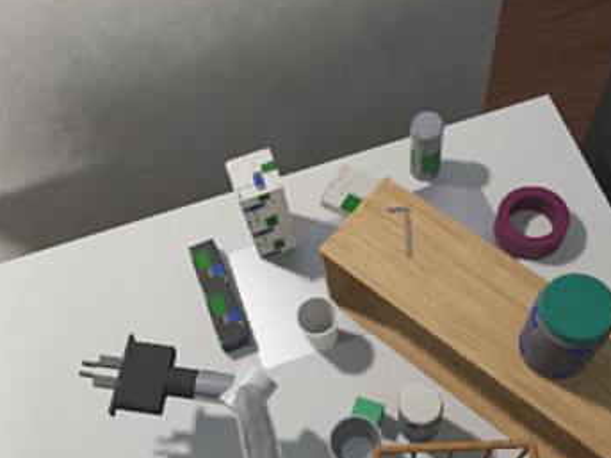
> I'm wondering how far the point at column 321, row 196 is from the cup seen at column 355, row 442.
Roughly 0.4 meters.
> Depth check: is the cup seen at column 355, row 442 in front of the jar seen at column 567, row 325 from the camera's point of view? Write 1 for yes and 0 for no.
0
> Less than 4 meters between the lens and the point at column 405, row 52? Write 1 for yes and 0 for no.
1
> whats closer to the camera the point at column 321, row 196 or the point at column 524, row 27
That's the point at column 321, row 196.
> The point at column 323, row 310 — depth?
Its depth is about 1.1 meters.
> What's the distance to the point at column 269, row 239 from the camera position?
Around 1.2 meters.
